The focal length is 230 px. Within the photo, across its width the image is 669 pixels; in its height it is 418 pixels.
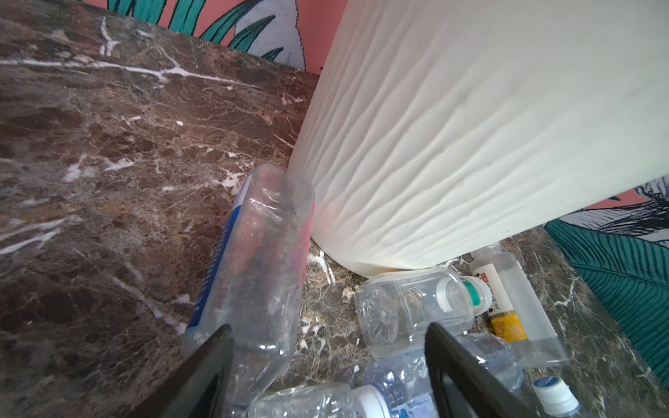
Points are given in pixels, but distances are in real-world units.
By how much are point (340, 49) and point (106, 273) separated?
0.220m

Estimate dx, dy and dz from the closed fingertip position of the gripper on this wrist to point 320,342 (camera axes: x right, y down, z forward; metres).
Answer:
(-0.005, 0.063, 0.108)

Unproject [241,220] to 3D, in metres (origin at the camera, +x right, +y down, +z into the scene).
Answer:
(-0.059, 0.012, 0.162)

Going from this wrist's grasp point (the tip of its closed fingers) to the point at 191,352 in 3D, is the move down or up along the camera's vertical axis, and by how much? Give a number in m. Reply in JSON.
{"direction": "down", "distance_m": 0.032}

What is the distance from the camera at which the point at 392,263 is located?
22.2 centimetres

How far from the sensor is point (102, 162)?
0.197m

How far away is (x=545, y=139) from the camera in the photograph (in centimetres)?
10.8

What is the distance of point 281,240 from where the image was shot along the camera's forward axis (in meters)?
0.170

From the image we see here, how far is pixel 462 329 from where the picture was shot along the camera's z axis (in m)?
0.213

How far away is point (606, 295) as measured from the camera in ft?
1.754

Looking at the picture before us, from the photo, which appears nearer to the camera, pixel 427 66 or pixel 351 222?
pixel 427 66

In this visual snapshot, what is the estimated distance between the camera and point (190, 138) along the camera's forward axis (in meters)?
0.249

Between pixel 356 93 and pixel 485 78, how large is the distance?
0.072 meters

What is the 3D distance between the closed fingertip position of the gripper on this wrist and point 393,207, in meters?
0.102

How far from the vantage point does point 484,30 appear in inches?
3.84

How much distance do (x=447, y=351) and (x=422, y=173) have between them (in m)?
0.093

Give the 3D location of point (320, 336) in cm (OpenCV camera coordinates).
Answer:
(-0.7, 11.0, 20.4)

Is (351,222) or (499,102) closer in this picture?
(499,102)

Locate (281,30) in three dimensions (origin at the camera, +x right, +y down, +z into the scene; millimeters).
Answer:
(-81, -279, 410)

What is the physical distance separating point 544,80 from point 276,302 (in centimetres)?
16.9

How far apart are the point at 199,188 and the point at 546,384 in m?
0.402

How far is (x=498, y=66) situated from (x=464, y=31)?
0.020 m

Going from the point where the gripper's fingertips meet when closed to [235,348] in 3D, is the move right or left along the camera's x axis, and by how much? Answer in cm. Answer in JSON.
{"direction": "left", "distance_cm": 4.9}

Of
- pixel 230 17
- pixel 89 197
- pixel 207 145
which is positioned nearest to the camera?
pixel 89 197

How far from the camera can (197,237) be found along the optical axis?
201mm

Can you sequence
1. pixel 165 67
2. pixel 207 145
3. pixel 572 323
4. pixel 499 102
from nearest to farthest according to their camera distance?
pixel 499 102 → pixel 207 145 → pixel 165 67 → pixel 572 323

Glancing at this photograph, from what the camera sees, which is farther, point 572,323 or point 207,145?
point 572,323
